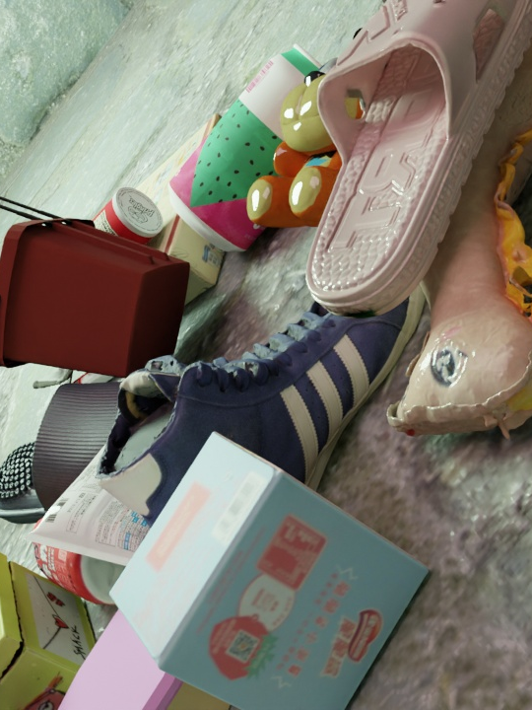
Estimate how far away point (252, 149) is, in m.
0.717
